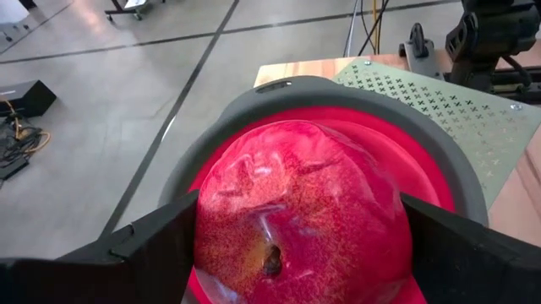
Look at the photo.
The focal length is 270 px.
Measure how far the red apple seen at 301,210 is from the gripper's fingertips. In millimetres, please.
About 31 millimetres straight-line.
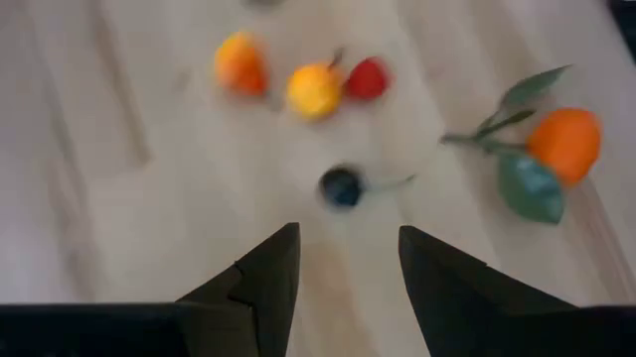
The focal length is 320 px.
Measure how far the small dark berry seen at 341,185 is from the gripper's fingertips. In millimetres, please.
About 69 millimetres straight-line.
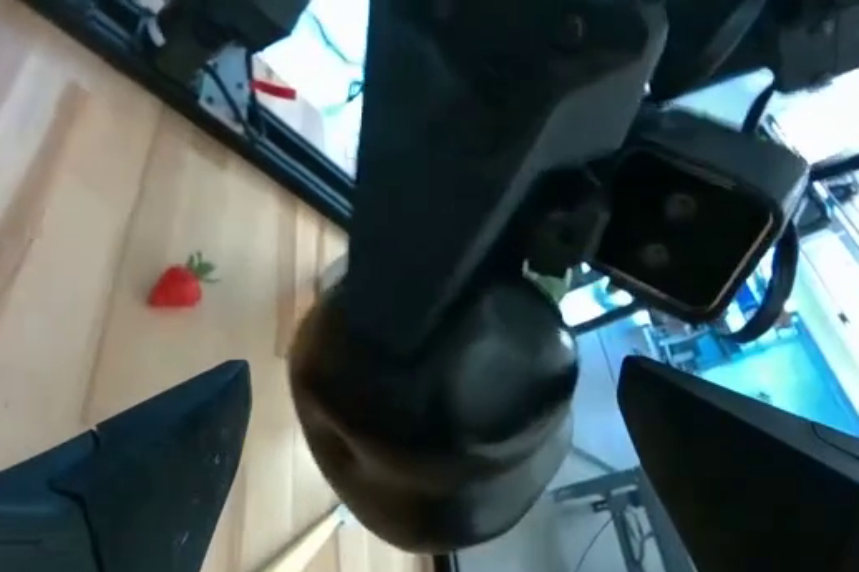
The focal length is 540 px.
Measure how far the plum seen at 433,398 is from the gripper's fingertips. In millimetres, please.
About 23 millimetres straight-line.
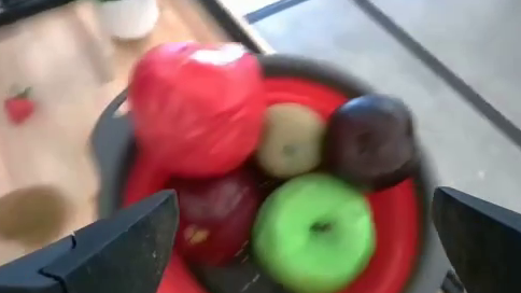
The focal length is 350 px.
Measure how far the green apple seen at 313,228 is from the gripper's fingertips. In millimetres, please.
About 102 millimetres straight-line.
